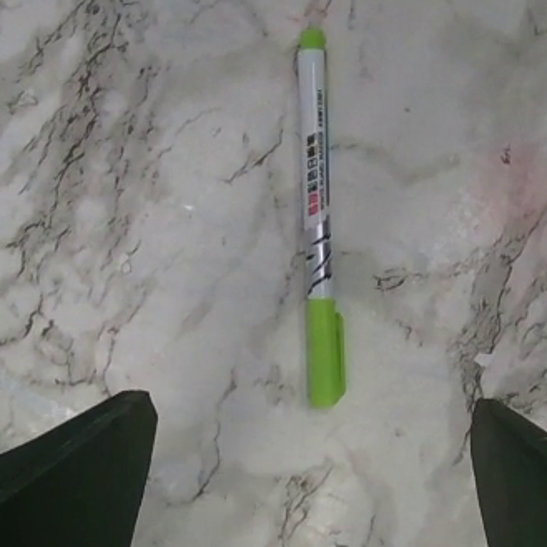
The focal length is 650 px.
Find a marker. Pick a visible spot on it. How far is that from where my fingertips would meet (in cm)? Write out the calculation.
Where the fingertips would meet: pixel (300, 416), depth ≈ 14.9 cm
Marker: pixel (326, 366), depth ≈ 25.1 cm
Ahead = object depth - fingertip depth = 25.1 - 14.9 = 10.2 cm
Right of the fingertips ≈ 0.6 cm
Down from the fingertips ≈ -0.6 cm
Distance = sqrt(ahead^2 + right^2 + down^2) = sqrt(10.2^2 + 0.6^2 + (-0.6)^2) = 10.2 cm
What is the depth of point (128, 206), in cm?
24.5
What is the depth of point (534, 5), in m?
0.260
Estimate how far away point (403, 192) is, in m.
0.258
